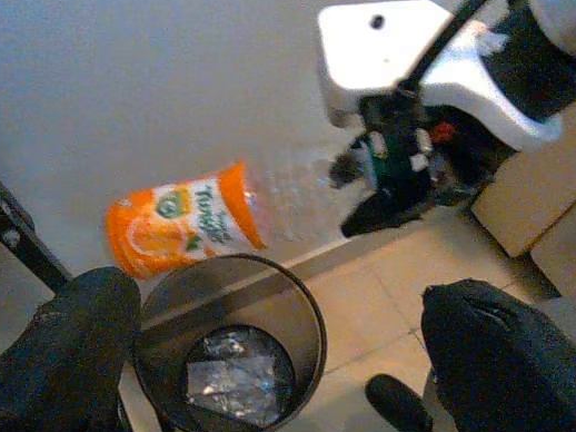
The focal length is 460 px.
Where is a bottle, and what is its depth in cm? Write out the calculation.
Location: (187, 225)
Edge pixels: (225, 168), (242, 250)
Size in pixels = √((242 - 225)² + (250 - 168)²) = 84 px
True size ≈ 5.0 cm
Depth = focal length × true size / size in pixels = 460 × 5.0 / 84 = 27.4 cm
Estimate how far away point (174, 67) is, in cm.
40.9
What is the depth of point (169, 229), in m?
0.275
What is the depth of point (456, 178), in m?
0.198
